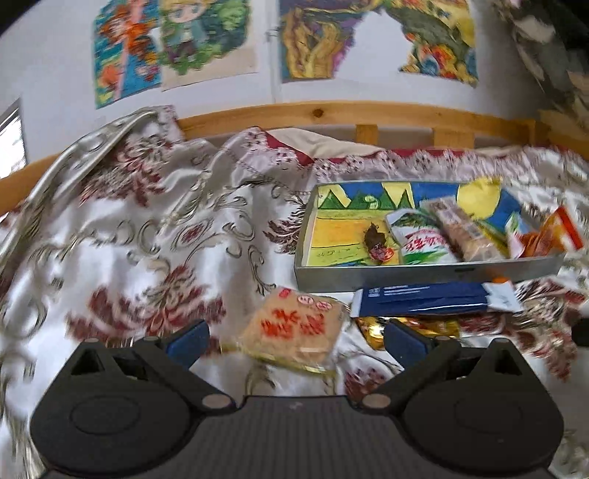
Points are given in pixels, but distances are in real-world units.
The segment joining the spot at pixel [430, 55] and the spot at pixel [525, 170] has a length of 367 millimeters.
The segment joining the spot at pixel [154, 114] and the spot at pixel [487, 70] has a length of 831 millimeters.
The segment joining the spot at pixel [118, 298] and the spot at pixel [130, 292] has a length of 20 millimeters.
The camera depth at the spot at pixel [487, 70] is 477 millimeters.
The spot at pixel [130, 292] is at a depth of 246 millimeters.
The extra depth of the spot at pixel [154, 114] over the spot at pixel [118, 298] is 194 millimeters.
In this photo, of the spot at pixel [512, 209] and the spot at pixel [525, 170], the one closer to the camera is the spot at pixel [512, 209].
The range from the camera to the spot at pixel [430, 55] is 489 millimeters.
